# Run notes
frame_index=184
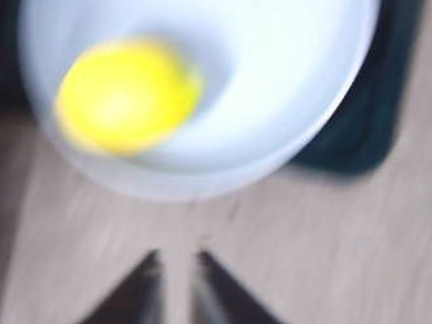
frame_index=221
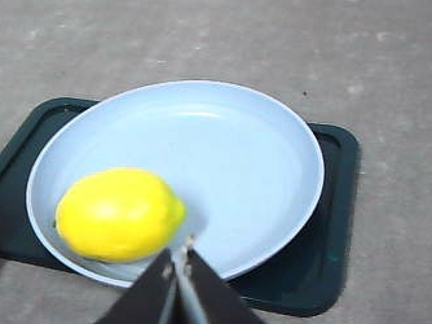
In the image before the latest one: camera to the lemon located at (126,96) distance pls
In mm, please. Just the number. 289
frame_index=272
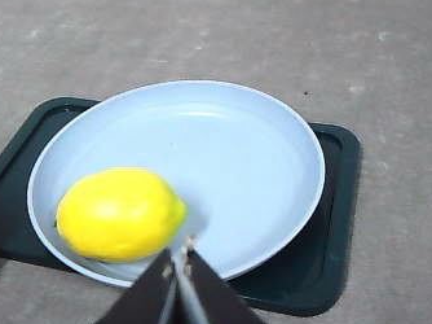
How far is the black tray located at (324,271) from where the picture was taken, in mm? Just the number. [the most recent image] 346
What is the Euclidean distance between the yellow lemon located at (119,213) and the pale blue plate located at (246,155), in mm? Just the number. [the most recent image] 123
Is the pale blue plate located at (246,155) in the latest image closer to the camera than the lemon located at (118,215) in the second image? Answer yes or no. no
